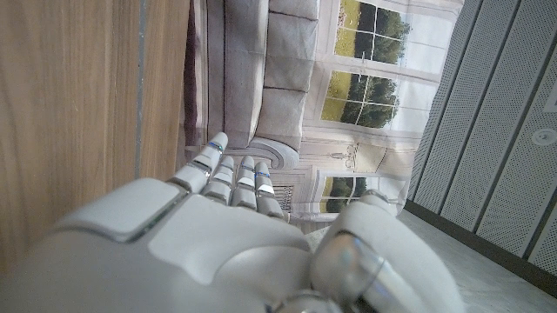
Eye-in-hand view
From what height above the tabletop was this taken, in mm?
165
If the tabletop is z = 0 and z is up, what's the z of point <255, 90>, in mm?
211
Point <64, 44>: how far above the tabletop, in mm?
0
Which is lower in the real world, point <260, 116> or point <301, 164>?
point <260, 116>
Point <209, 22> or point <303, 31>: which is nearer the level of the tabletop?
point <209, 22>
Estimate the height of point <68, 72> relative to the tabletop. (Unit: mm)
0
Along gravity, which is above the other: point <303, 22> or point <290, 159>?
point <290, 159>
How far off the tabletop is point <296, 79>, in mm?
333
